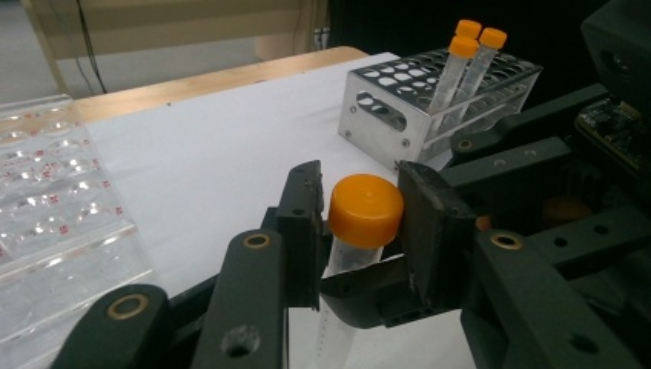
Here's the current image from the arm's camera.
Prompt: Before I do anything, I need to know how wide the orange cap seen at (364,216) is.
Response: The orange cap seen at (364,216): about 1.9 cm.

